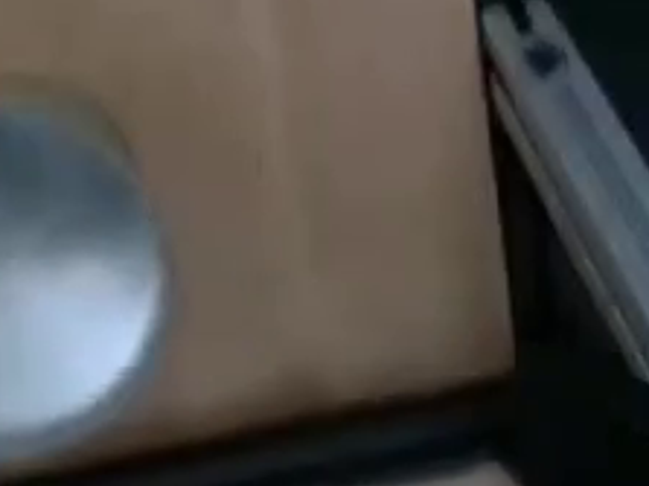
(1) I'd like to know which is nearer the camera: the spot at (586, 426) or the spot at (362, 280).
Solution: The spot at (586, 426), by the look of it.
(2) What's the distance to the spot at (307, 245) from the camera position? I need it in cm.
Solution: I'd estimate 28.4 cm.
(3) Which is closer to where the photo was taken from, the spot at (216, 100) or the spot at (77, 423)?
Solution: That's the spot at (77, 423).
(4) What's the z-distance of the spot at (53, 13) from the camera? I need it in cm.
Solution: The camera is 25.1 cm from the spot at (53, 13).
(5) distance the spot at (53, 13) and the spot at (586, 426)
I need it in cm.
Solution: Best guess: 19.9 cm.
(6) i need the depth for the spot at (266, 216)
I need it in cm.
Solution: Maybe 27.9 cm.
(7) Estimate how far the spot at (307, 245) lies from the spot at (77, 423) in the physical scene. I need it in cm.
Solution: approx 12.1 cm
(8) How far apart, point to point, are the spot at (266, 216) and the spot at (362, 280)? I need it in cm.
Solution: About 3.6 cm apart.
